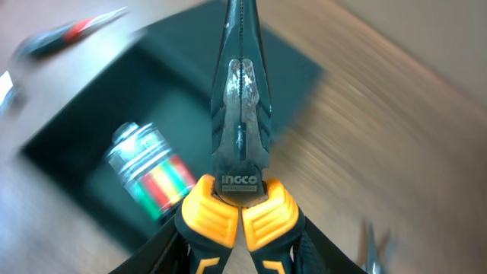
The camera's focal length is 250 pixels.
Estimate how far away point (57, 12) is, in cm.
35.6
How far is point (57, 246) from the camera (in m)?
0.29
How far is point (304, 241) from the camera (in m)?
0.08
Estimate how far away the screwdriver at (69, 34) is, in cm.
33.3
